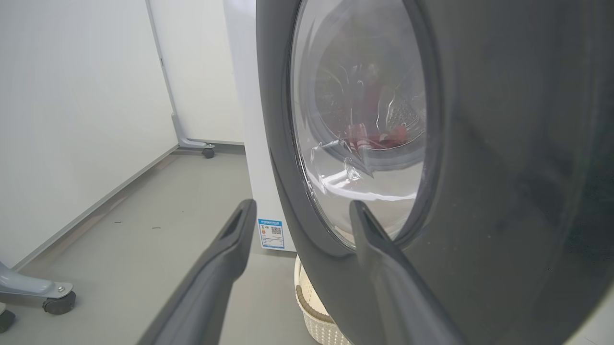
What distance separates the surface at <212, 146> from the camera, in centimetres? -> 120.8 centimetres
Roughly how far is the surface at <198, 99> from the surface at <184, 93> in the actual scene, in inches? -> 2.8 inches
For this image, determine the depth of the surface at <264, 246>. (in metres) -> 0.648 metres
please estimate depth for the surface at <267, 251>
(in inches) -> 26.7 inches
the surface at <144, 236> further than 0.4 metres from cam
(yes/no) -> yes
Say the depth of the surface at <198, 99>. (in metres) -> 1.085 metres
